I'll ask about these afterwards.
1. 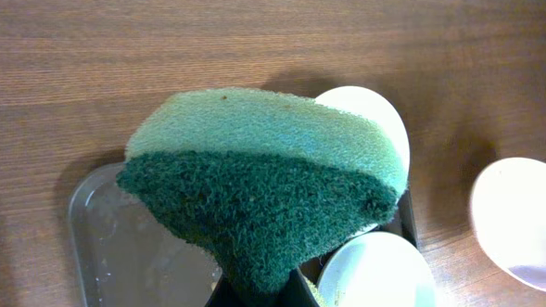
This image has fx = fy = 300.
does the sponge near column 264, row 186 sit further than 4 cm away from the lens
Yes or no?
yes
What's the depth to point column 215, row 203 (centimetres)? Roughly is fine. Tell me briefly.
It's about 6 cm away.
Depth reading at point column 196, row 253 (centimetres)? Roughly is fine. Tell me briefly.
It's 34 cm away.
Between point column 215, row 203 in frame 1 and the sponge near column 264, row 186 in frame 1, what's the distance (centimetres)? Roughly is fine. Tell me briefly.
Straight line: 1 cm.
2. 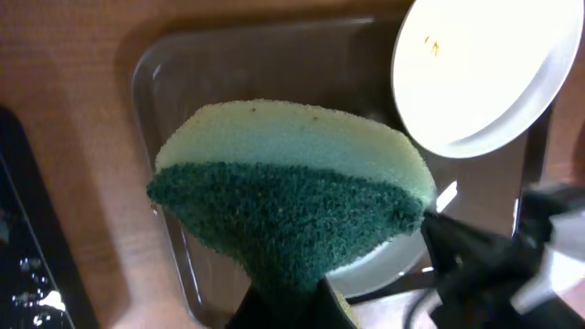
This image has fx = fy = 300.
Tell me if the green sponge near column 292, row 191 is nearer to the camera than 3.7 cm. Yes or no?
no
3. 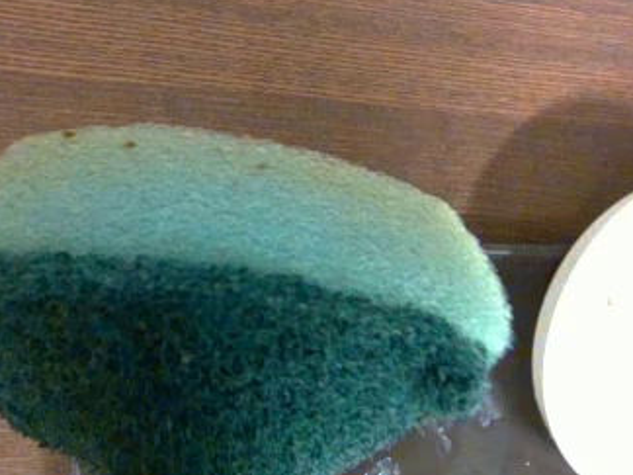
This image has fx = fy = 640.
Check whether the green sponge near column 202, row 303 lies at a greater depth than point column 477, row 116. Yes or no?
no
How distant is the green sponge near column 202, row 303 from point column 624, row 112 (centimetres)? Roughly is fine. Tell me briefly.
Straight line: 39 cm.
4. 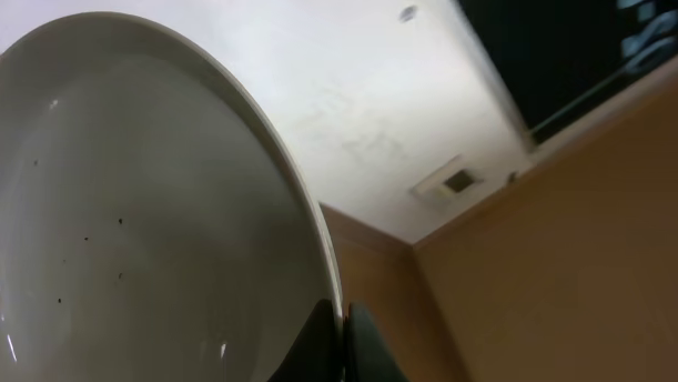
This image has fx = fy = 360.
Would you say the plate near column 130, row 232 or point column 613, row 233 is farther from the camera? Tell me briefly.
Point column 613, row 233 is the more distant one.
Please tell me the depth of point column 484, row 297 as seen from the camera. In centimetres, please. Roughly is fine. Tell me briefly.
Somewhere near 83 cm.
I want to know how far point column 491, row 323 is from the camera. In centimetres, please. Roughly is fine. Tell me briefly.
Point column 491, row 323 sits about 80 cm away.
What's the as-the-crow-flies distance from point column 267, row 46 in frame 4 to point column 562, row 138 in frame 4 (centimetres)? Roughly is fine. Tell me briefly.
Close to 71 cm.
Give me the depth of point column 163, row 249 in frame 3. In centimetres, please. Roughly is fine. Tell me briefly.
Looks like 6 cm.
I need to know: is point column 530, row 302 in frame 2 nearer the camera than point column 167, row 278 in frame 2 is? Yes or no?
yes
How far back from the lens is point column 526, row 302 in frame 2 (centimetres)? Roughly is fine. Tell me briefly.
Roughly 20 cm from the viewpoint.
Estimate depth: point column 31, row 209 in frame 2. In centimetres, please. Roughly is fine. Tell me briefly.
Close to 26 cm.
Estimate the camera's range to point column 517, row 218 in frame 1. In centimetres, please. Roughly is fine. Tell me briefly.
It's 49 cm away.
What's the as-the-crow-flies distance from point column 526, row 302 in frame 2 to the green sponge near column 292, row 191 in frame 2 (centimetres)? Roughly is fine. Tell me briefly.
23 cm
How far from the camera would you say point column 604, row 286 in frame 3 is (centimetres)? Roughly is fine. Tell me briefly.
Maybe 37 cm.
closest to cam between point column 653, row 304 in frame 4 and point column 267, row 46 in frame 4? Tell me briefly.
The nearer one is point column 267, row 46 in frame 4.
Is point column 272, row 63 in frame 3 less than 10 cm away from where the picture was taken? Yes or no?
no
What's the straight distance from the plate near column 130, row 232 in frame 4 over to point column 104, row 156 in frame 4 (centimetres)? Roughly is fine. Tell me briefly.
Close to 3 cm.
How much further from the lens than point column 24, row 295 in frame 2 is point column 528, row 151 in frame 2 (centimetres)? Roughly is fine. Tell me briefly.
6 cm farther.
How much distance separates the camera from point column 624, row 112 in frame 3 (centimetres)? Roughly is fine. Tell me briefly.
About 39 cm.
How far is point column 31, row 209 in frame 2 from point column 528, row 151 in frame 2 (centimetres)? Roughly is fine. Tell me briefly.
About 52 cm, straight-line.
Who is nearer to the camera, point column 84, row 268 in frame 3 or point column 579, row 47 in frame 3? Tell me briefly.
Point column 84, row 268 in frame 3 is nearer.
